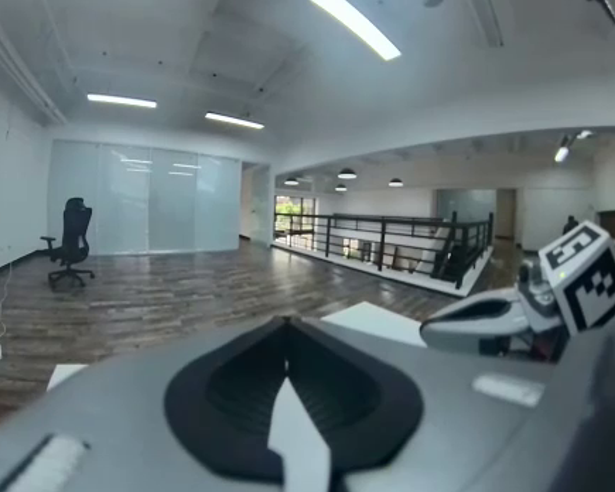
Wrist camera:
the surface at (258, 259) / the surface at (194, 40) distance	3.86 meters
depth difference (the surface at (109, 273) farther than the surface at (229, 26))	0.46 meters
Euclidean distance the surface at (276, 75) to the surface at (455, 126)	3.02 meters
